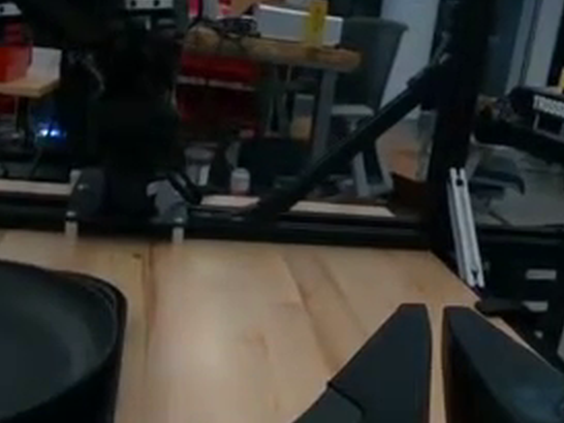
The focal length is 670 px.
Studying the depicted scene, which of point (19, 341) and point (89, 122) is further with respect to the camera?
point (89, 122)

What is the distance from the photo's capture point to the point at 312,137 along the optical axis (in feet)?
7.895

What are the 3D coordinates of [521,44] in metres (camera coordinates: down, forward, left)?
(-1.283, 4.926, -1.831)

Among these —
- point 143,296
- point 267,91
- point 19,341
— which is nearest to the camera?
point 19,341

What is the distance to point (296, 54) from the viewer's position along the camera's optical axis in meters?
2.141

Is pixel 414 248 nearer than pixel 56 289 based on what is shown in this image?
No

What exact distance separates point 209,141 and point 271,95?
0.313 m

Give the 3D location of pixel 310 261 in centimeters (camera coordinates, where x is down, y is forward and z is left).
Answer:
(5.4, 73.7, -3.4)

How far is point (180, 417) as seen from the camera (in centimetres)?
43.4

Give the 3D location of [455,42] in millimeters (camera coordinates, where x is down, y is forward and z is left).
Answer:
(-195, 752, -200)

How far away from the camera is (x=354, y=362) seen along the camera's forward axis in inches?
3.20

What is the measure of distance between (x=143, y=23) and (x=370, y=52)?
5.890 feet

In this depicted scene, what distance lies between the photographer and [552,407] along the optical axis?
66 mm

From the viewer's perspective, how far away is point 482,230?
0.824m

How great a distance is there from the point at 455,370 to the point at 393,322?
1.2cm

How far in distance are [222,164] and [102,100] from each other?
71.17 inches

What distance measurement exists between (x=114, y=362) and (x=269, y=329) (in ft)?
0.477

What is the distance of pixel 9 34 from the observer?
614mm

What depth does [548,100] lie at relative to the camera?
92.2 cm

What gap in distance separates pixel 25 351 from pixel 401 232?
1.552ft

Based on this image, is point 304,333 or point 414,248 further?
point 414,248

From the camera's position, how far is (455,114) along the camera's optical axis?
77.6cm

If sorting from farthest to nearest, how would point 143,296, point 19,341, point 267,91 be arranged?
point 267,91 → point 143,296 → point 19,341
